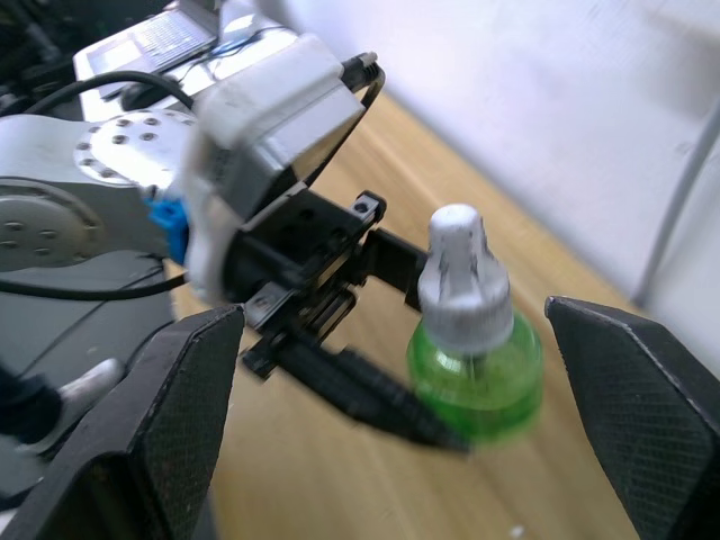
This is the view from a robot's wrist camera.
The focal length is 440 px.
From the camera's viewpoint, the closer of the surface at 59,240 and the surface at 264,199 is the surface at 264,199.
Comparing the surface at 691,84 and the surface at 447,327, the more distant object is the surface at 691,84.
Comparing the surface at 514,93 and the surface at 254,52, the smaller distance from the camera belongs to the surface at 514,93.
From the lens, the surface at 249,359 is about 5.8 in away.
